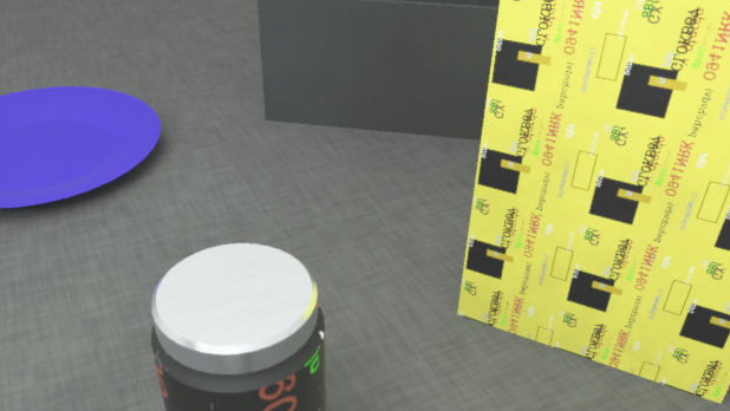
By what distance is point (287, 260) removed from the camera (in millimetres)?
305

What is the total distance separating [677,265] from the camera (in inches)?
14.91

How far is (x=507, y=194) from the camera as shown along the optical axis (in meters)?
0.403

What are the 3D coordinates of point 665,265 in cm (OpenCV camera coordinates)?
(15.7, 3.1, 38.2)

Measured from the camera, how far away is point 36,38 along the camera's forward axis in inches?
32.94

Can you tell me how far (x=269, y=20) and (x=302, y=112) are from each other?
90 millimetres

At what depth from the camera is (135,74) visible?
2.488 feet

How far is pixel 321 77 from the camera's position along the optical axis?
25.44 inches

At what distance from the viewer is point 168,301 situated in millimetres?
282

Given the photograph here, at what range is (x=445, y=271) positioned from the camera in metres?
0.502

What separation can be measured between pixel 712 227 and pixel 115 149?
470mm

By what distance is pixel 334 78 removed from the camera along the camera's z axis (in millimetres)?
645

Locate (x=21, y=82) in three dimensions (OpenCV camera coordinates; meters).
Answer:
(-0.357, -0.128, 0.739)

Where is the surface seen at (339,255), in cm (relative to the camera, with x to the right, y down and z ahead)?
(-1.8, 3.6, 51.4)
